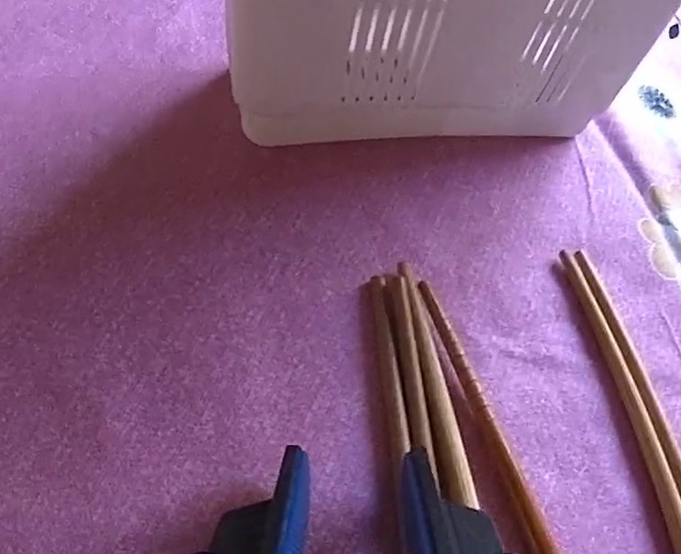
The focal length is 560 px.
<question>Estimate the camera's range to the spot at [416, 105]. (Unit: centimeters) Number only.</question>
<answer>17.0</answer>
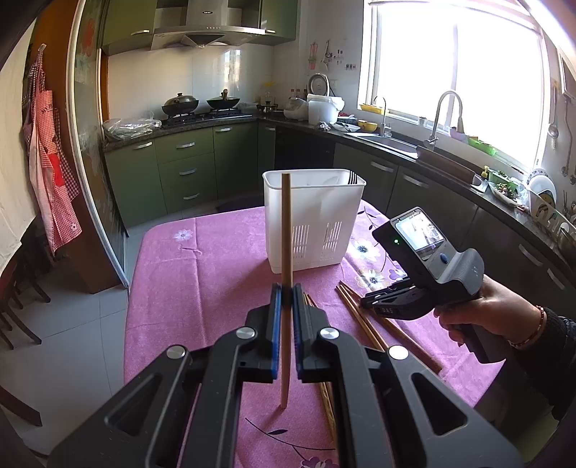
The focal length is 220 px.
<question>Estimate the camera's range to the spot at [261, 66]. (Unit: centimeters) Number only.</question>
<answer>187.6</answer>
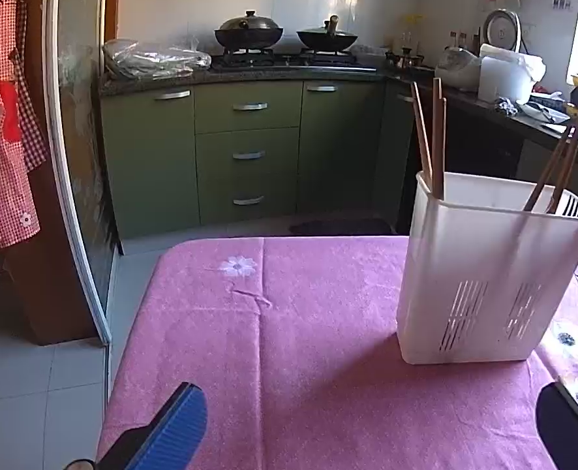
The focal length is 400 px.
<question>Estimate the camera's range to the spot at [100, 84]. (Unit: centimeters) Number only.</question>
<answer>143.4</answer>
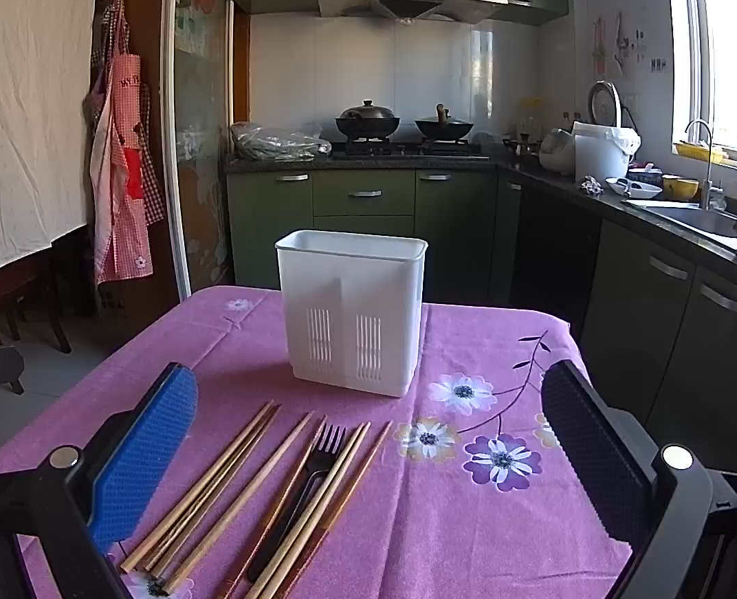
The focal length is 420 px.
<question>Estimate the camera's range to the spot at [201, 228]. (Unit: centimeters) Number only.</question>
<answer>159.0</answer>
